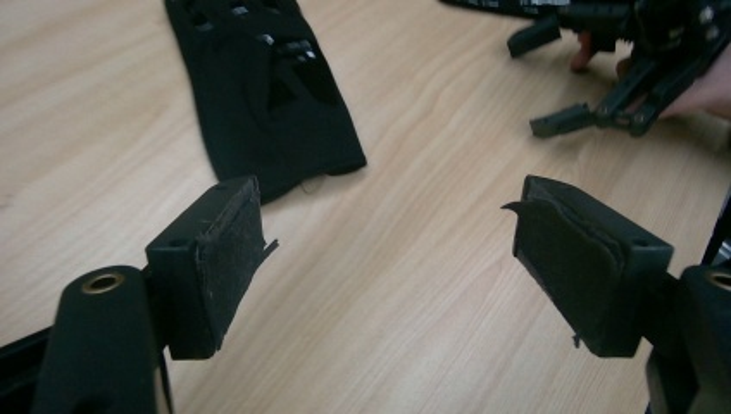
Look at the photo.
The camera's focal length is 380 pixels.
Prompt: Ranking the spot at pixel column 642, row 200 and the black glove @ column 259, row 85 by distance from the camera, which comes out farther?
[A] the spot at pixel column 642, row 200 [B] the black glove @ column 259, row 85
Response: A

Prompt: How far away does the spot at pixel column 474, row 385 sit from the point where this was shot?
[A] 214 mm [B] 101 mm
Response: A

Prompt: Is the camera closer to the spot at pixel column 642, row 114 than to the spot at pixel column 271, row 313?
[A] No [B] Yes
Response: A

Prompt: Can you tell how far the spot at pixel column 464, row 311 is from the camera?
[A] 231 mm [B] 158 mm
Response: A

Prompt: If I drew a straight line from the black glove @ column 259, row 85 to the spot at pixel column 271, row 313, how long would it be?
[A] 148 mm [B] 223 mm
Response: A

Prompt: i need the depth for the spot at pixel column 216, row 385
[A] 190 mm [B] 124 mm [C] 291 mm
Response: A

